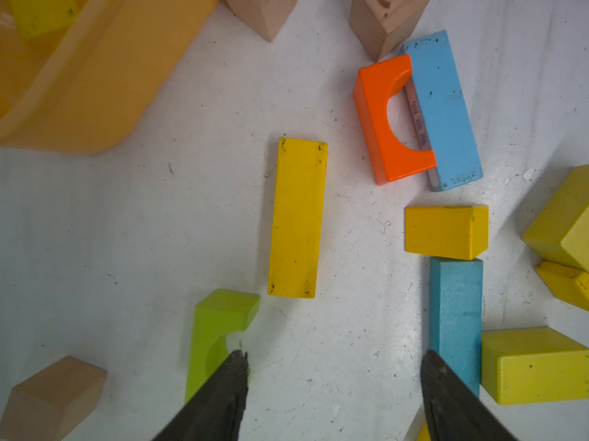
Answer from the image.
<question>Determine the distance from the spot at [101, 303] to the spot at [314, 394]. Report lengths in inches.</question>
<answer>About 6.0 in.</answer>
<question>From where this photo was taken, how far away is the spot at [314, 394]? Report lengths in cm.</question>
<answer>About 17.2 cm.</answer>
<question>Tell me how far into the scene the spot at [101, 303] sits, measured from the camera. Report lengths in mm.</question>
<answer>About 180 mm.</answer>
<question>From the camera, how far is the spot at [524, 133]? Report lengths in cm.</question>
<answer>About 14.7 cm.</answer>
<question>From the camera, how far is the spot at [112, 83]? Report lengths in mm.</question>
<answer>About 128 mm.</answer>
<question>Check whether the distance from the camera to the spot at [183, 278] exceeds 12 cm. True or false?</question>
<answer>True.</answer>
